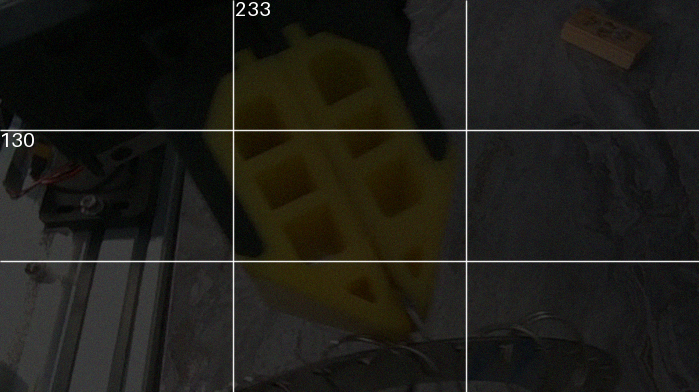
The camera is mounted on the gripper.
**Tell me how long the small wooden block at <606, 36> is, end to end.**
At its longest, the small wooden block at <606, 36> measures roughly 6.2 cm.

